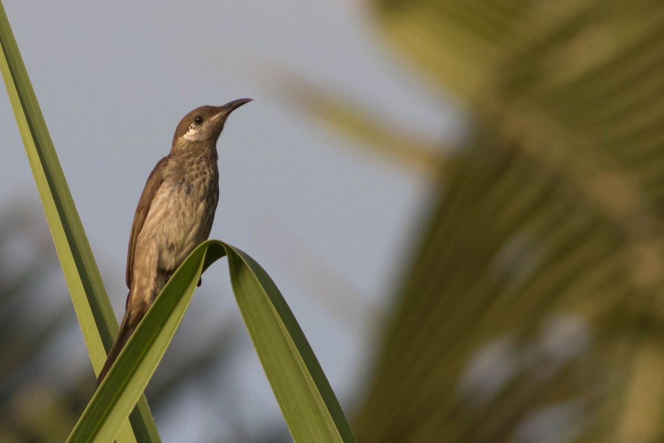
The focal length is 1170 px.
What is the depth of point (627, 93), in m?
0.509
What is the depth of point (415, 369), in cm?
52.1
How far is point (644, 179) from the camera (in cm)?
52.7
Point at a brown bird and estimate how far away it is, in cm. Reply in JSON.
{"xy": [172, 214], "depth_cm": 77.2}
